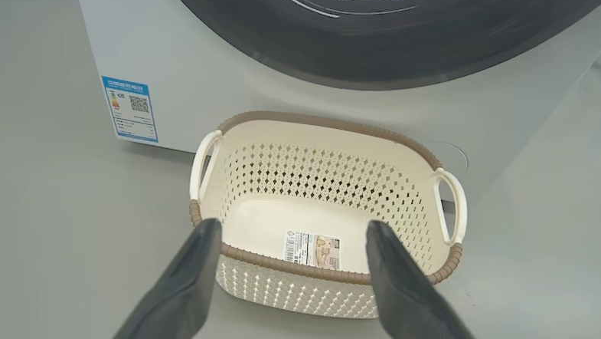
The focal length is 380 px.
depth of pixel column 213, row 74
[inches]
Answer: 19.7 in.
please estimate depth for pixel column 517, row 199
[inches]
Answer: 27.5 in.
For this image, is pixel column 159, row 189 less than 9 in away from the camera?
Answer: No.
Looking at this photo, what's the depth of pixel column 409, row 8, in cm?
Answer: 38.7 cm.
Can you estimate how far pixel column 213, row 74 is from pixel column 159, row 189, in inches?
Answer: 8.3 in.
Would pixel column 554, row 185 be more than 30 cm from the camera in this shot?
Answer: Yes.
